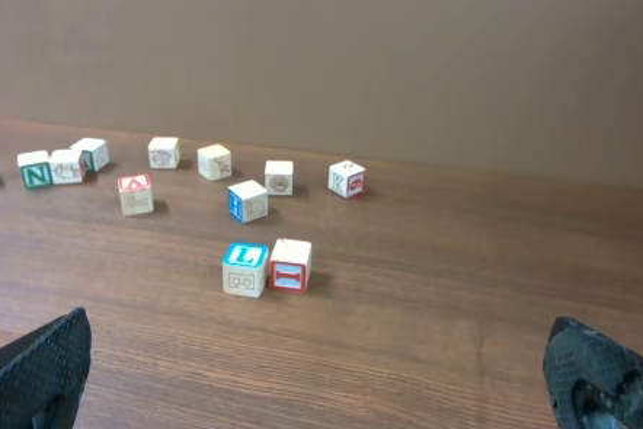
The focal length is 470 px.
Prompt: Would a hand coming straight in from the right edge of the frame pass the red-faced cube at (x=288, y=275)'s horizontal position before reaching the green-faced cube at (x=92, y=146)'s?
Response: yes

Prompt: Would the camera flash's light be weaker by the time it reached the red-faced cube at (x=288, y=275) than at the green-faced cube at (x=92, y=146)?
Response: no

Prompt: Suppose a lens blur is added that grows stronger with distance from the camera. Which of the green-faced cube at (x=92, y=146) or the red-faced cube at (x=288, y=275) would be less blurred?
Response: the red-faced cube

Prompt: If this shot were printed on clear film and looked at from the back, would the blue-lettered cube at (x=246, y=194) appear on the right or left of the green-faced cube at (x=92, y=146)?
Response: left

